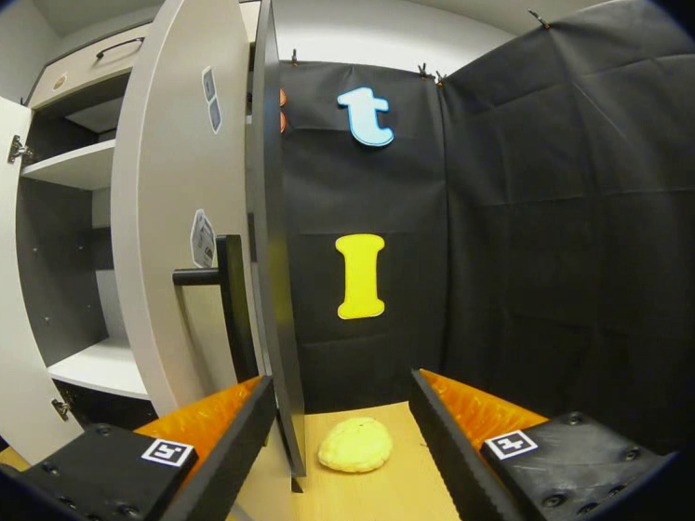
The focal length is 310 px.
Q: Are the camera and pixel column 562, row 135 separated by more than 33 cm? Write 1 for yes and 0 for no.
A: 1
Q: Find the distance between pixel column 533, row 160 and the camera. (Unit: centimeters) Round it. Leave out the unit.
A: 74
Q: Pixel column 388, row 126 is how far from the camera? (Unit: centimeters) Round it. Leave out the unit.
A: 106
Q: checking depth order, pixel column 93, row 191 or pixel column 483, row 159 nearer the camera?
A: pixel column 93, row 191
